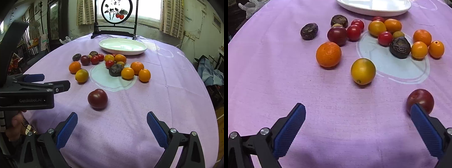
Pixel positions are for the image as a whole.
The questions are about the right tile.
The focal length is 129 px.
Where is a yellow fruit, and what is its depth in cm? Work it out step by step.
Position in the image: (363, 70)
Endpoints: (356, 83), (369, 59)
Size in pixels = sqrt((369 - 356)^2 + (83 - 59)^2) = 27 px
Actual size ≈ 3.9 cm
Distance = focal length * actual size / size in pixels = 129 * 3.9 / 27 = 18.6 cm
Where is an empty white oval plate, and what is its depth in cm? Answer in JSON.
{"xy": [372, 1], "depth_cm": 40.8}
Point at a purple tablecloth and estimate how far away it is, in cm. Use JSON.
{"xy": [254, 77], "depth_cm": 18.8}
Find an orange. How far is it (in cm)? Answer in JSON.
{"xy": [328, 54], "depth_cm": 20.0}
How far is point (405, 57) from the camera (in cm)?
24.6
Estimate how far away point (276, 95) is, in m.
0.175
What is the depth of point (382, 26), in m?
0.266
